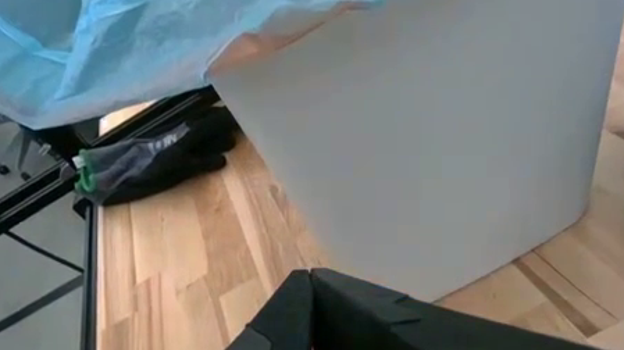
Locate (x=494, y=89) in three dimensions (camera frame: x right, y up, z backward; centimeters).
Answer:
(8.7, 4.1, -23.1)

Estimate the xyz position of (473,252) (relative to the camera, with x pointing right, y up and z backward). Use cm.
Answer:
(10.6, -5.2, -30.9)

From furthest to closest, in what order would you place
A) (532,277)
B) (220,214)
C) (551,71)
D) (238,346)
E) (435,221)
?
(220,214) → (532,277) → (435,221) → (551,71) → (238,346)

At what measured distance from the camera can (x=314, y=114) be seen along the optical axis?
0.672 ft

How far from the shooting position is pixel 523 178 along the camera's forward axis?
0.914 feet

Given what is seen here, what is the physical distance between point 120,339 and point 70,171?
339mm

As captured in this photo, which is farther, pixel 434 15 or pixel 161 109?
pixel 161 109

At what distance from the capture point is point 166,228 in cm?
51.5

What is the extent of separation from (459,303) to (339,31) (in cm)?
22.8

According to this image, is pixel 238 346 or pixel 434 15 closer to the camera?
pixel 238 346

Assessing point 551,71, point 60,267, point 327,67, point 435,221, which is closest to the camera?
point 327,67

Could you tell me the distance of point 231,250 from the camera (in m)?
0.45

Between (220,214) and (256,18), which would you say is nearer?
(256,18)

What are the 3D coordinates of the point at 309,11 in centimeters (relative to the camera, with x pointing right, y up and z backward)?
(-0.2, 5.8, -16.7)

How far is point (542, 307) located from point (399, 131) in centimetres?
17.6

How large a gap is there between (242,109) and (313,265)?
0.768ft

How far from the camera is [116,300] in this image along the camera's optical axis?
18.14 inches

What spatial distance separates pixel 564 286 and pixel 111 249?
18.37 inches

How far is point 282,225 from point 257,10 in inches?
11.94

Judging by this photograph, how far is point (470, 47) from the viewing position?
211 mm

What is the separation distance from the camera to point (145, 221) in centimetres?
54.1

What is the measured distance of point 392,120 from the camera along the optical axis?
219 mm

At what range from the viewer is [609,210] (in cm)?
34.2
